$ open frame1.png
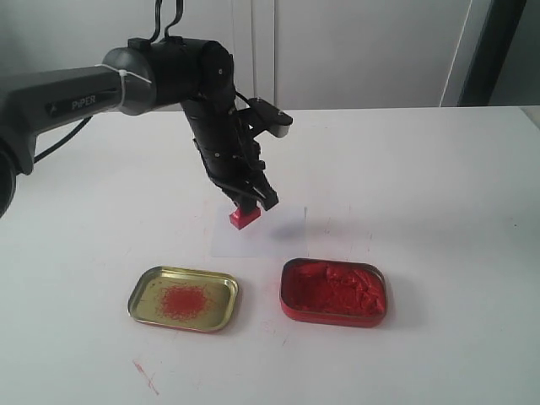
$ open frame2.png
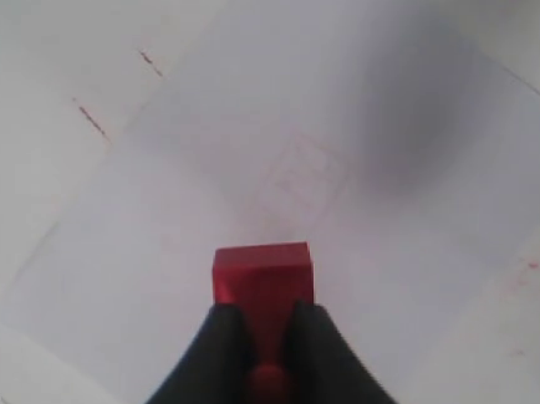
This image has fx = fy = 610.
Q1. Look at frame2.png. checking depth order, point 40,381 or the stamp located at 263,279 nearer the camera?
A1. The stamp located at 263,279.

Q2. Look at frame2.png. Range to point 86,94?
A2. 6.6 inches.

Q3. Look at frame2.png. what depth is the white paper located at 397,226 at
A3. 6.9 inches.

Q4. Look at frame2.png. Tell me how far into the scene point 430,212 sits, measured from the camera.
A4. 6.9 inches.

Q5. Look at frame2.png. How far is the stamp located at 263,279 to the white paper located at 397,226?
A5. 2.8 inches.

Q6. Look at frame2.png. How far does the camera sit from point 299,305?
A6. 4.4 inches.

